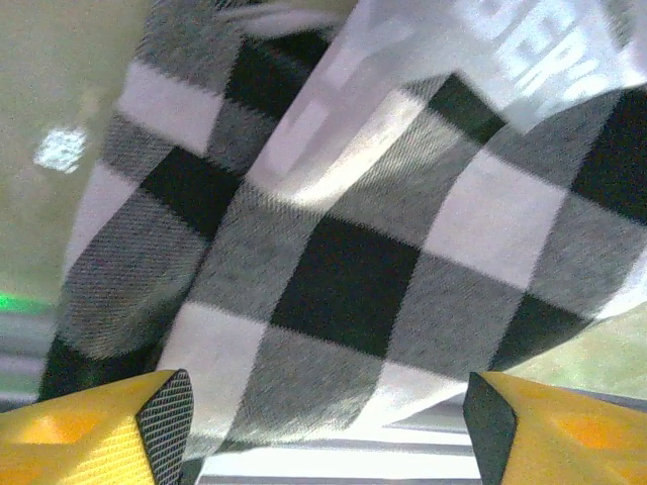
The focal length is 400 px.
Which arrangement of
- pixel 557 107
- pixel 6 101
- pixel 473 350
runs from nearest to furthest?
1. pixel 6 101
2. pixel 557 107
3. pixel 473 350

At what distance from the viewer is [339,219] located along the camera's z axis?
105 mm

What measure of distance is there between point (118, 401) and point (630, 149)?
15.3 centimetres

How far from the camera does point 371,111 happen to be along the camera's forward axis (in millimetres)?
83

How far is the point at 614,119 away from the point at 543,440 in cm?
10.4

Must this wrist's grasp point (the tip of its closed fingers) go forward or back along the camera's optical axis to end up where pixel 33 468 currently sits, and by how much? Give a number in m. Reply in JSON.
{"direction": "back", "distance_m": 0.039}

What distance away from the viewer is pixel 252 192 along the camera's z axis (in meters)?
0.093

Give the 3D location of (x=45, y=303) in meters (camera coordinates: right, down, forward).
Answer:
(-0.081, 0.018, 0.115)

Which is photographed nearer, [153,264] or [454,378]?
[153,264]

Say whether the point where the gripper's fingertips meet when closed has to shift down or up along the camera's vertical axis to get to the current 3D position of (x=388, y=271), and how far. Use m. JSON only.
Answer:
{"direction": "up", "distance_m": 0.021}

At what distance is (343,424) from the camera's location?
12.5 cm

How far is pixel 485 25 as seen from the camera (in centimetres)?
7.7

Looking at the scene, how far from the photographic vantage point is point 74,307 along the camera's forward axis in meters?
0.095

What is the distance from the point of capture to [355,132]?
0.085 meters

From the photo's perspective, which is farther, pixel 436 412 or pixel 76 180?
pixel 436 412

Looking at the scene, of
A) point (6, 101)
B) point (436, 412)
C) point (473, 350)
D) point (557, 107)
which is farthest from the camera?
point (436, 412)

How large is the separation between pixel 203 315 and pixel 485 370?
0.094 metres

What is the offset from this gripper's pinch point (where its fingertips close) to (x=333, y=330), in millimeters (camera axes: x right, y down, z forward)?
(2, -3, 23)

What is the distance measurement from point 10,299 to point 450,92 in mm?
129

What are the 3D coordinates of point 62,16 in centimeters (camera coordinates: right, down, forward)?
(-5.5, -4.8, 8.3)

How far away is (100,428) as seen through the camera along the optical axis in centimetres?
6.4

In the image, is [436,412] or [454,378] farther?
[436,412]

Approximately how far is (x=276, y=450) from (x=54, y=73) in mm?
165

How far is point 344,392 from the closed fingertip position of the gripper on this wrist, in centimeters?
3.2

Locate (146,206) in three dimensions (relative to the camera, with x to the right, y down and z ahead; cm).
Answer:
(-4.1, -0.8, 9.2)

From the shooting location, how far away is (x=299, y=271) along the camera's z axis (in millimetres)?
107

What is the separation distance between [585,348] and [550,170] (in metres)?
0.120
